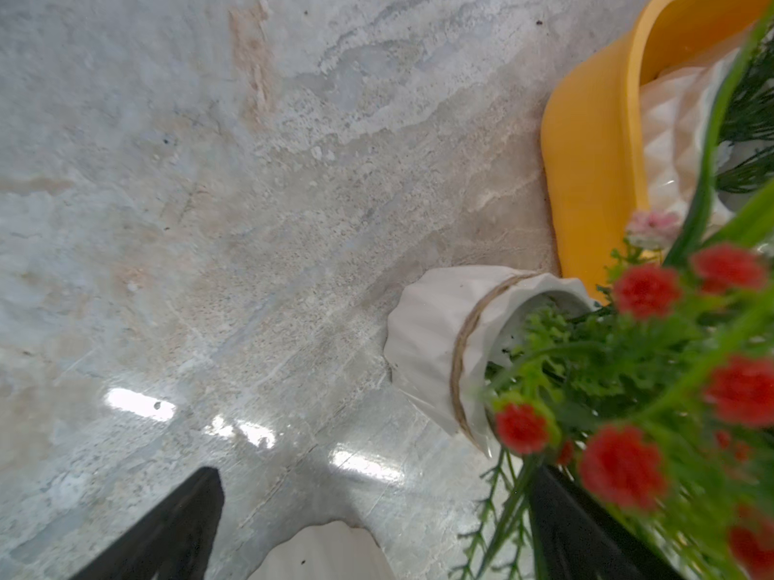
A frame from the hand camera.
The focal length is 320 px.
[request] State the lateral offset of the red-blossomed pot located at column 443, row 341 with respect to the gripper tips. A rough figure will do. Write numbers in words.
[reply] twenty-nine millimetres right
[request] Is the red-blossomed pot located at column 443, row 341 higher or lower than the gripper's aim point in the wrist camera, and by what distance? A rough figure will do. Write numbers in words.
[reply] six millimetres up
